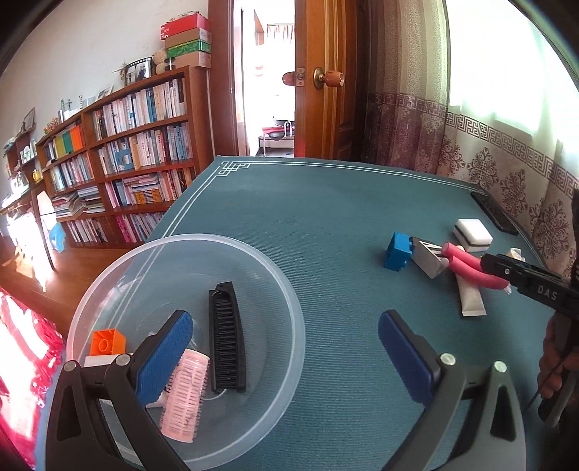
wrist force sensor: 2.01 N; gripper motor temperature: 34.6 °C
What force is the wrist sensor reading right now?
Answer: The wrist force sensor is reading 2.01 N.
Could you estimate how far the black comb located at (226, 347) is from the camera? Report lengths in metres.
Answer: 0.152
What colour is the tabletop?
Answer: Dark green-blue.
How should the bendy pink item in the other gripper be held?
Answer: Grip it gently around the middle, since it looks soft and could be squashed.
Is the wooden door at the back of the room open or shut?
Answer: It's open.
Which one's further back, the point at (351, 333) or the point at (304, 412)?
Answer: point at (351, 333)
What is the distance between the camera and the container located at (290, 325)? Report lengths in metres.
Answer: 0.150
